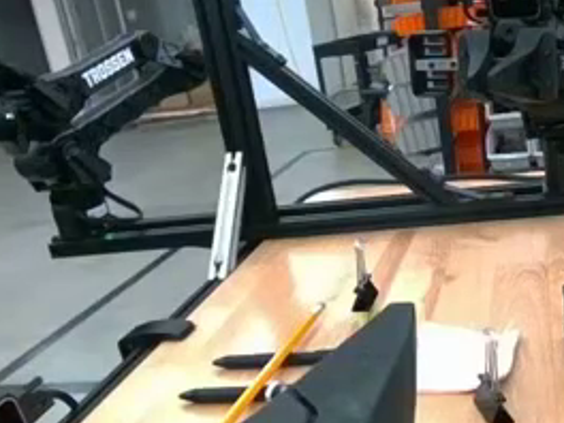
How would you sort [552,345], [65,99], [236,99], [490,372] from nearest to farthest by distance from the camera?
[490,372] < [552,345] < [236,99] < [65,99]

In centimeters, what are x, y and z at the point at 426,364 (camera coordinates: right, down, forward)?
(10.1, 10.6, 47.1)

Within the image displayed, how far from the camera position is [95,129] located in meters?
0.89

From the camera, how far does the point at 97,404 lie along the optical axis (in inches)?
21.03

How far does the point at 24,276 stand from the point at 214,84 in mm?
3267

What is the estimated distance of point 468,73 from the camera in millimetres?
528

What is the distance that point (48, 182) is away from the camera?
0.90m

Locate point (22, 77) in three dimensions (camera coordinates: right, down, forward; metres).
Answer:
(-0.298, -0.158, 0.895)

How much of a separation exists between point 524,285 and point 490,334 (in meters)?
0.09

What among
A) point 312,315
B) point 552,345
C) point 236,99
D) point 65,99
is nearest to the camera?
point 552,345

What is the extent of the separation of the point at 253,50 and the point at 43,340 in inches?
94.12

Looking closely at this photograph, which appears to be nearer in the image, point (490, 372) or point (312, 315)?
point (490, 372)

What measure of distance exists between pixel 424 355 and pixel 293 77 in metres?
0.38

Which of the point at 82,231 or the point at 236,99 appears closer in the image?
the point at 236,99

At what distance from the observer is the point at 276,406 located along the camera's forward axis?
72mm

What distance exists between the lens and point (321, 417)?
0.224ft

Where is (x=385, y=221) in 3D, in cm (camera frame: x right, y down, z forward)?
(11.8, 1.1, 77.5)

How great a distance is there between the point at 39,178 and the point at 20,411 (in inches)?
18.80

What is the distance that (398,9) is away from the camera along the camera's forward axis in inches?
103.71

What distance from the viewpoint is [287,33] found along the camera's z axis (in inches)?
198.07

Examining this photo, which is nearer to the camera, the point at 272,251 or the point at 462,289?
the point at 462,289

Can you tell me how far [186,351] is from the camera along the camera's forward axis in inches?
23.22

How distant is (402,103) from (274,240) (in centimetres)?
216.5
